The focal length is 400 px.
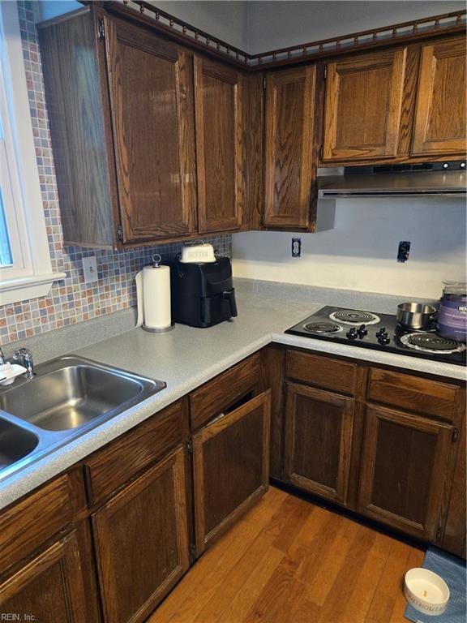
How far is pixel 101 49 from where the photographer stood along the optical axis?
131 centimetres

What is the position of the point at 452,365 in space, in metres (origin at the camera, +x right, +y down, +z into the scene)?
(0.84, 0.21, 1.54)

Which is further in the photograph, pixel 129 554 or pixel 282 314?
pixel 282 314

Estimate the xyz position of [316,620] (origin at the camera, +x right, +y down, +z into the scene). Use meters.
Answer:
(0.31, 1.16, 1.50)

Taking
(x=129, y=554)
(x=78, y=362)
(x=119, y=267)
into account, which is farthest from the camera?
(x=119, y=267)

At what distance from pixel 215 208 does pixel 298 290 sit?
76cm

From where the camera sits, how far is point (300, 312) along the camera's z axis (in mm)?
2195

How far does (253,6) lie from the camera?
7.27 feet

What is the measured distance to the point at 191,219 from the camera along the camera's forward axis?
1.77 metres

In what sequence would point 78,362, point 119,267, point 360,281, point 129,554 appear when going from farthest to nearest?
point 360,281
point 119,267
point 78,362
point 129,554

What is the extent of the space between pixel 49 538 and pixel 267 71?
6.82 ft

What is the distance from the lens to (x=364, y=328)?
1.90 metres

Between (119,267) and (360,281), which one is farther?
(360,281)

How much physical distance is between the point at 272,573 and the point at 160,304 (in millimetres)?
1257

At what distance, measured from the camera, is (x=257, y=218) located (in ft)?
7.07

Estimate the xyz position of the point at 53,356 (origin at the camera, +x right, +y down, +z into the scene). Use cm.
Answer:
(-72, 18, 160)

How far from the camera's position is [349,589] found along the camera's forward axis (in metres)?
1.62

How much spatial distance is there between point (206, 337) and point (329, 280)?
2.91 feet

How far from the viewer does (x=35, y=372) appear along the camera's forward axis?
58.2 inches

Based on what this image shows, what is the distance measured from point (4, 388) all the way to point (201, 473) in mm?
775

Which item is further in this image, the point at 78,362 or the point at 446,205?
the point at 446,205

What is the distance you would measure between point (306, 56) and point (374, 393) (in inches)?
60.2

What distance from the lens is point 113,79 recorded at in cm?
135
